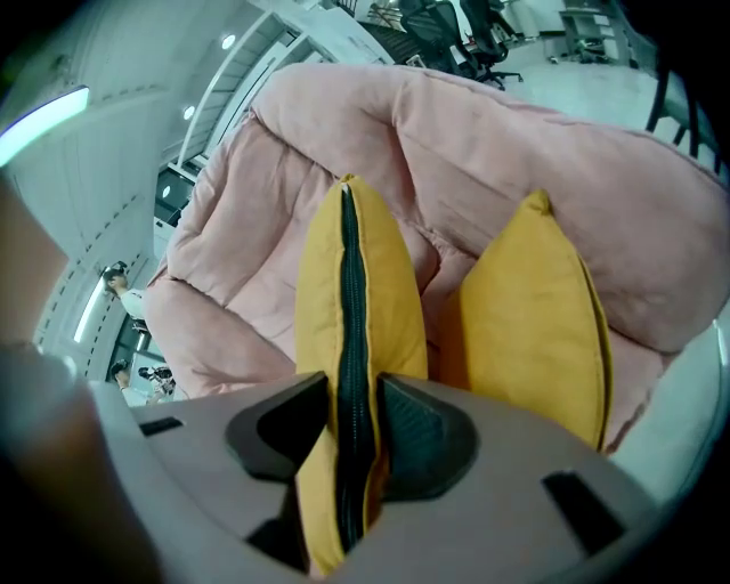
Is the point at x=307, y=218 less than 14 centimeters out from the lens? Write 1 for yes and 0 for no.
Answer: 0
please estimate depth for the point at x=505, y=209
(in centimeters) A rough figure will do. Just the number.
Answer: 12
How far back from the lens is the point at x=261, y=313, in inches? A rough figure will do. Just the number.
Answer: 13
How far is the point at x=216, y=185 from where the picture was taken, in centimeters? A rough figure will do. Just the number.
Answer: 23
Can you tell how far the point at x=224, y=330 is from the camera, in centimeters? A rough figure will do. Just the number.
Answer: 29
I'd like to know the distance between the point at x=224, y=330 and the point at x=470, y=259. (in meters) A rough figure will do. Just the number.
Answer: 0.46
